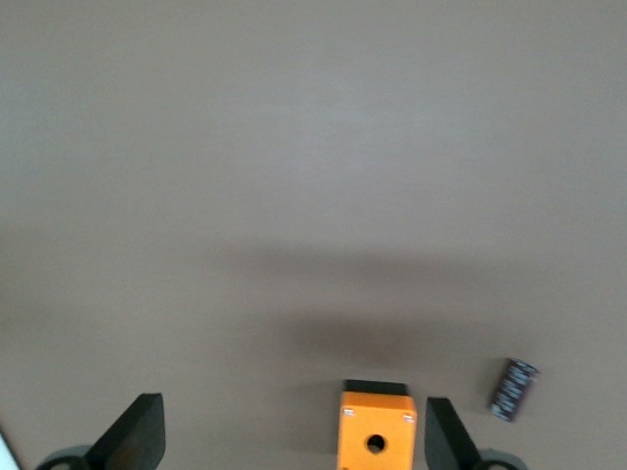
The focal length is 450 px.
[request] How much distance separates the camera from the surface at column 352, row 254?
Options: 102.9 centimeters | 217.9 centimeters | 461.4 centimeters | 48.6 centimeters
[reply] 48.6 centimeters
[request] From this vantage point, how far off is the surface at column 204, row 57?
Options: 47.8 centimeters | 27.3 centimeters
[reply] 47.8 centimeters
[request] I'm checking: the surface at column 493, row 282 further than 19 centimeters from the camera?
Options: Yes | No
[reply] Yes
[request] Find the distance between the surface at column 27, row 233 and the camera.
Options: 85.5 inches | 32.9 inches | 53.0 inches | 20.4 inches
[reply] 20.4 inches
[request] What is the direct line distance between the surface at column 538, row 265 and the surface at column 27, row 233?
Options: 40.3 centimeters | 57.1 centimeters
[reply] 57.1 centimeters
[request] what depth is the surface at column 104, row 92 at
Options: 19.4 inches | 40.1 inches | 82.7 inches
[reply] 19.4 inches
